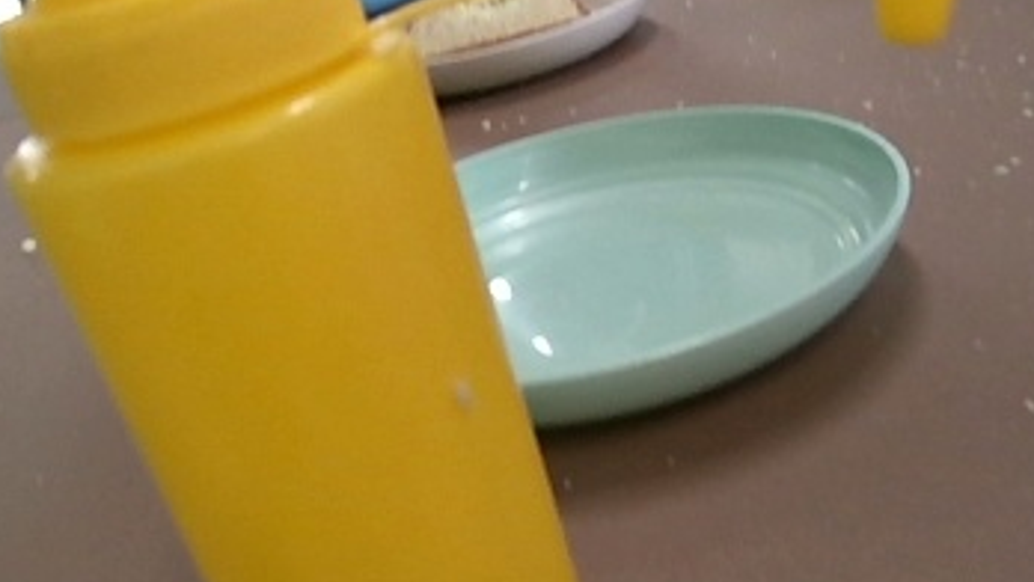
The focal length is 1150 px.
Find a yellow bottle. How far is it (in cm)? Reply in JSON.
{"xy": [233, 170], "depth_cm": 11.2}
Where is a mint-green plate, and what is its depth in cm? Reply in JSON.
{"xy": [661, 250], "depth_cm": 38.1}
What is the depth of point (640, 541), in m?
0.263
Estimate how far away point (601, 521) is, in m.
0.273
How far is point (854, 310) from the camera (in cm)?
33.3
